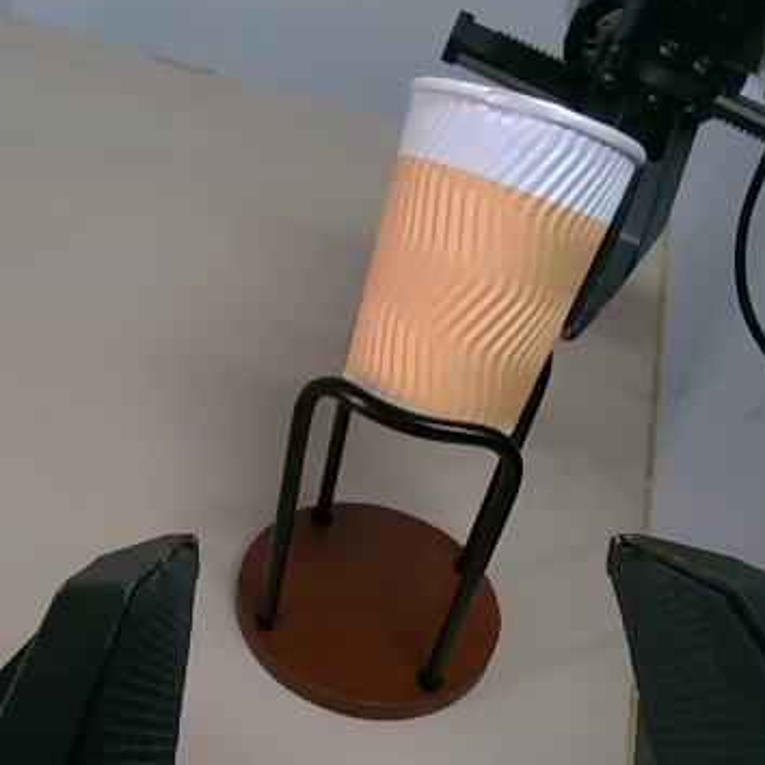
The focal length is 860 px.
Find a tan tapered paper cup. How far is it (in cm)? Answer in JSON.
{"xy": [511, 180], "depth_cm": 22.5}
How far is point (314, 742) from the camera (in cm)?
28.8
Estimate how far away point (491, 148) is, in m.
0.223
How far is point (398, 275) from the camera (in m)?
0.252
